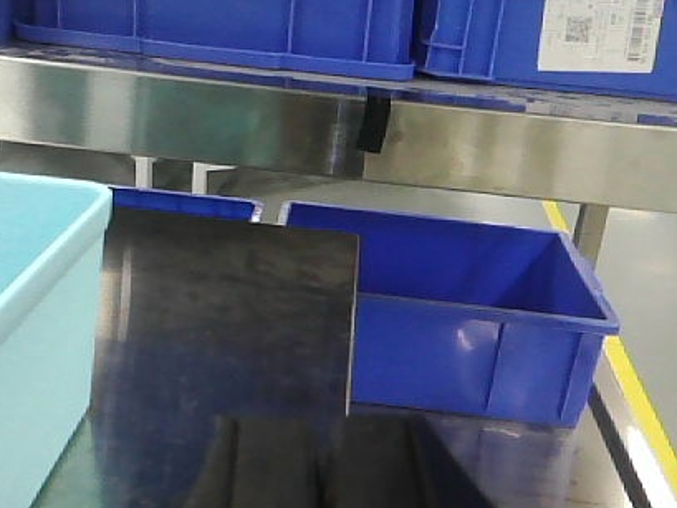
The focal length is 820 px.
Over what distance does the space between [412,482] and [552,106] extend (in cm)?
55.1

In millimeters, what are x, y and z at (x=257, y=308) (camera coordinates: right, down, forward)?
(-48, 32, 481)

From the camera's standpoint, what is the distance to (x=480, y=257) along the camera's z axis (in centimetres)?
131.6

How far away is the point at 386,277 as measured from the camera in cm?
130.4

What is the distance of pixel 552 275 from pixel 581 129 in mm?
787

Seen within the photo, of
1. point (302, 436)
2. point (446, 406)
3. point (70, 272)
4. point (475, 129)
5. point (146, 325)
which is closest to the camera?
point (302, 436)

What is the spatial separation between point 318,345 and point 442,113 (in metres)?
0.195

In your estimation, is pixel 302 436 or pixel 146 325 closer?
pixel 302 436

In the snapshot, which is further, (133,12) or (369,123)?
(133,12)

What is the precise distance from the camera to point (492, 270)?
1.326 meters

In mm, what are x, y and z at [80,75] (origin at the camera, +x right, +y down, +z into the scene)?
(-177, -123, 559)

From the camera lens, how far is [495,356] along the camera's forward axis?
112.8cm

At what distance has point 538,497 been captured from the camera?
102.3 centimetres

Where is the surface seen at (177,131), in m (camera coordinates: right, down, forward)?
(-0.112, -0.086, 0.569)

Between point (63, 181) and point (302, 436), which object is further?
point (63, 181)

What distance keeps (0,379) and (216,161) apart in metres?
0.339

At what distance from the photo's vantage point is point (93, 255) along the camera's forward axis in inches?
12.76

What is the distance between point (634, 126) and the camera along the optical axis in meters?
0.548

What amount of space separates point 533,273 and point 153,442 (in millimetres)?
1055

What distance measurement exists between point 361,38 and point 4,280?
1.455 feet

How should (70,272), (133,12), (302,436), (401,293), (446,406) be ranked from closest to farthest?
(302,436) < (70,272) < (133,12) < (446,406) < (401,293)

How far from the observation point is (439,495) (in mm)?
94

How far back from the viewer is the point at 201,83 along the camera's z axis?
21.88 inches
